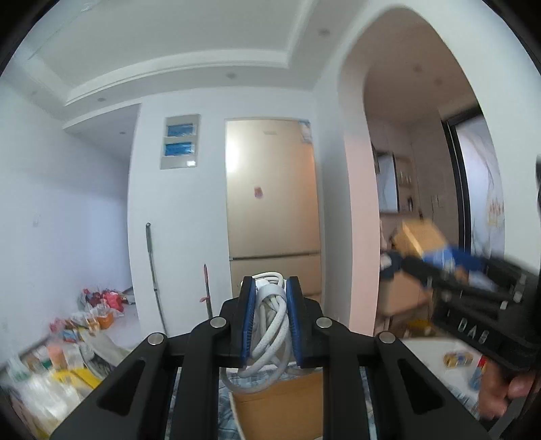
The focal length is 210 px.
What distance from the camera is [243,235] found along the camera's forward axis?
3.675 feet

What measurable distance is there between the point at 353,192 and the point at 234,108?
1.248 meters

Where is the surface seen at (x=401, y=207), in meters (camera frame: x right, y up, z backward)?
(1.349, 0.217, -1.821)

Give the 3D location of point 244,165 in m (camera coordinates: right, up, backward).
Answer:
(-0.142, 0.353, -1.122)

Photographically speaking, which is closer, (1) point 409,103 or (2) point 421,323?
(1) point 409,103

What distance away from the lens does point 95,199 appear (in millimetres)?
2268

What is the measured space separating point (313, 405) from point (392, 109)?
2.379 metres

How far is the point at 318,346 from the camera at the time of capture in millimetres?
68

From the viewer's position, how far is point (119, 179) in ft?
9.337

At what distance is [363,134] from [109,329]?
3190mm

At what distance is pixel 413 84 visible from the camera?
1.147 metres

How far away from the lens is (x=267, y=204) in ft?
3.736

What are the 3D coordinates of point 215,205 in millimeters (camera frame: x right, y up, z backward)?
(-433, 180, -1600)

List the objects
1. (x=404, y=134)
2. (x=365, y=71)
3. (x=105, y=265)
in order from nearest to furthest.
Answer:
(x=365, y=71) → (x=404, y=134) → (x=105, y=265)

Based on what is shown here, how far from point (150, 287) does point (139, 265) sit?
21.8 cm

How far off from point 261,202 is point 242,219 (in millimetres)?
140

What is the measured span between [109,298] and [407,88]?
13.457 ft

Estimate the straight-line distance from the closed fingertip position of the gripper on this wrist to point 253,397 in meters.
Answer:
0.406

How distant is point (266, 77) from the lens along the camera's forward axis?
1519 mm

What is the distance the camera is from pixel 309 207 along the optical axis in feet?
3.855

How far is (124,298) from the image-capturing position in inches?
99.10

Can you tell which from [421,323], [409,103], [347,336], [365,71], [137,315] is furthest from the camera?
[137,315]

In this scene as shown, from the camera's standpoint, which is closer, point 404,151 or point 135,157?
point 135,157

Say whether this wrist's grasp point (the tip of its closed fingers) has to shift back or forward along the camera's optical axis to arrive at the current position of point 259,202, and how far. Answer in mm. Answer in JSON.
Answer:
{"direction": "forward", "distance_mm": 1003}

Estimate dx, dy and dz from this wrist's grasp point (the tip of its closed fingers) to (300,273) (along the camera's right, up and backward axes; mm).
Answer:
(169, -220, -1028)

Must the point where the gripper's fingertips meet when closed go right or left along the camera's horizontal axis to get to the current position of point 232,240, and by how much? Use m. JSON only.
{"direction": "left", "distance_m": 0.204}

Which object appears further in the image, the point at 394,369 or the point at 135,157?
the point at 135,157
